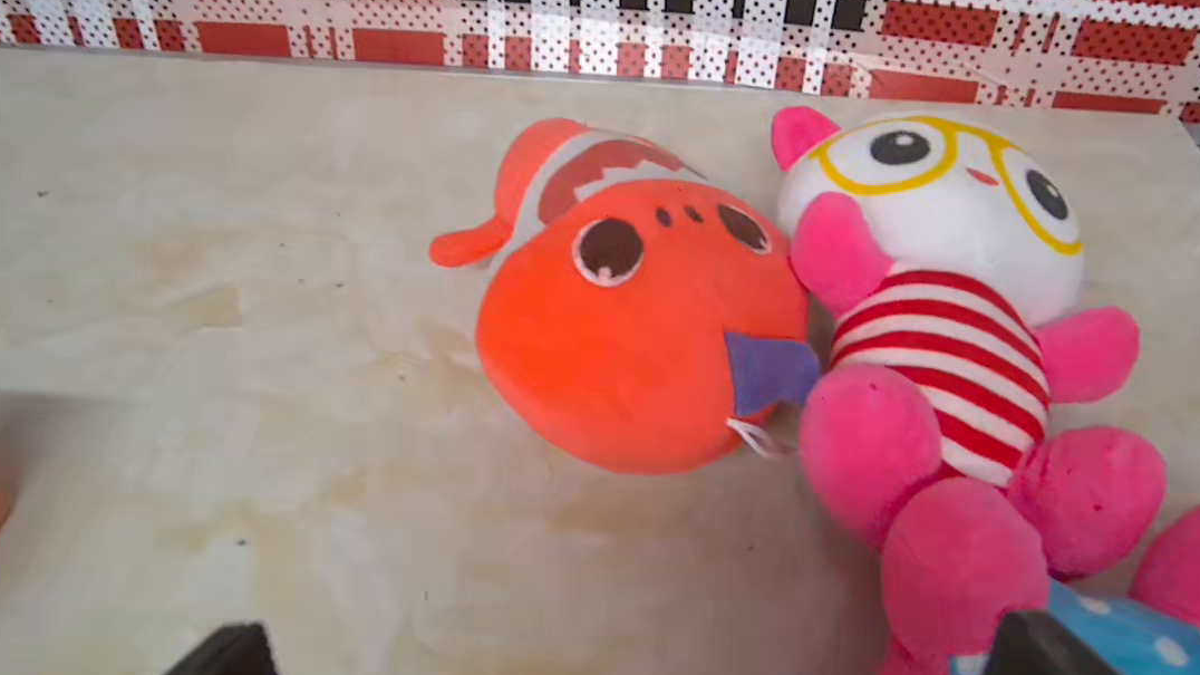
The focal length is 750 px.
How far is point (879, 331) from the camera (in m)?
0.256
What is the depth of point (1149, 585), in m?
0.217
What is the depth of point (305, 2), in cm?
52.7
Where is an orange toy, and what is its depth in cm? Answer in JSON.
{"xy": [642, 322], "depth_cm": 23.3}
